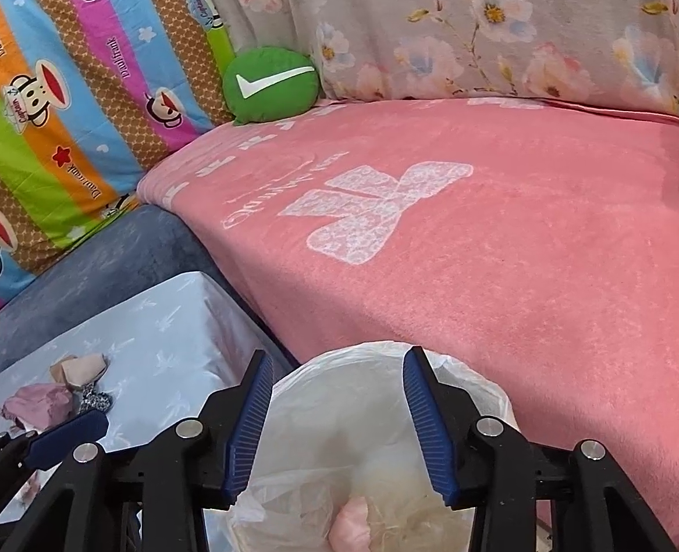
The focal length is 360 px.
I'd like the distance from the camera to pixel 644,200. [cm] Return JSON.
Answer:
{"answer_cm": 33.2}
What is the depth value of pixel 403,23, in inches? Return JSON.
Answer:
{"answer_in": 29.8}
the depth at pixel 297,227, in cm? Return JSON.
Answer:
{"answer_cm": 49.6}
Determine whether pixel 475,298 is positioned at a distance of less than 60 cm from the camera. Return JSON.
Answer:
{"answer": true}
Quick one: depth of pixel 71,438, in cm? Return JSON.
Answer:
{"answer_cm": 13.5}
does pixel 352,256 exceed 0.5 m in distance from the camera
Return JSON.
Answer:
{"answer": false}
